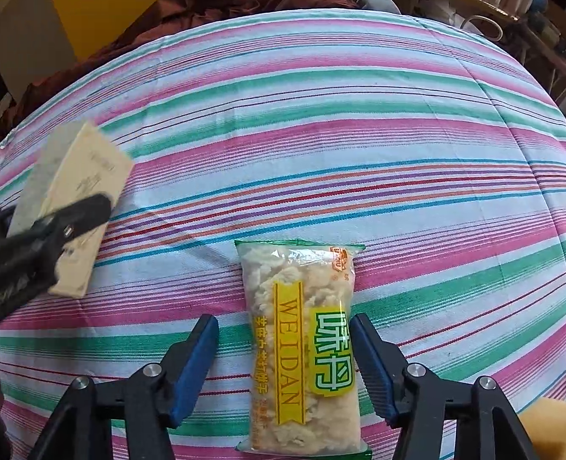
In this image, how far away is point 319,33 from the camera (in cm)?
25.2

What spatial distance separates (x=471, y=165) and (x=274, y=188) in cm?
16.6

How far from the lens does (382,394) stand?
0.07m

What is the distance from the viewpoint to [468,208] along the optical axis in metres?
0.16

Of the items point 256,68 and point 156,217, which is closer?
point 156,217

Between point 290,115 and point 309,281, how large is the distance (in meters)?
0.14

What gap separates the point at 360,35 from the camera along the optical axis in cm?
25.0

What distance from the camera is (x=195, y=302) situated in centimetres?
14.6

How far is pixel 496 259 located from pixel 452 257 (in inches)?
1.74

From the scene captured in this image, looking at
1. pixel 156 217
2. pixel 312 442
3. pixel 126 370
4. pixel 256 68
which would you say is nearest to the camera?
pixel 312 442

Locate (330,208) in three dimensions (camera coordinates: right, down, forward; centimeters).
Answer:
(3.0, -1.4, 16.3)

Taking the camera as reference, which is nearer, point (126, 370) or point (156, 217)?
point (126, 370)

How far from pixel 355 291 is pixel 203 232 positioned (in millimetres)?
101

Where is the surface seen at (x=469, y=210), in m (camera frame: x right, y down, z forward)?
(0.139, -0.018, 0.157)

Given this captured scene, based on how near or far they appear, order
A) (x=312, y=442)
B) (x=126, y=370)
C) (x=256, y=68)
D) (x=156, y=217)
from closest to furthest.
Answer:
(x=312, y=442) < (x=126, y=370) < (x=156, y=217) < (x=256, y=68)

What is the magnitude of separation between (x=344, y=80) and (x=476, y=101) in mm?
159

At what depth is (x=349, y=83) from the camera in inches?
8.29

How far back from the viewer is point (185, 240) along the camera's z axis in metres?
0.16

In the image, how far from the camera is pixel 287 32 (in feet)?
0.84

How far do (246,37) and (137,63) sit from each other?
155mm

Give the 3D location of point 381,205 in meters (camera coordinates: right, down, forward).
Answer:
(0.064, -0.017, 0.162)

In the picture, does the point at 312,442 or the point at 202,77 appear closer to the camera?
the point at 312,442

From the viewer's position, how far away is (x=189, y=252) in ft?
0.52
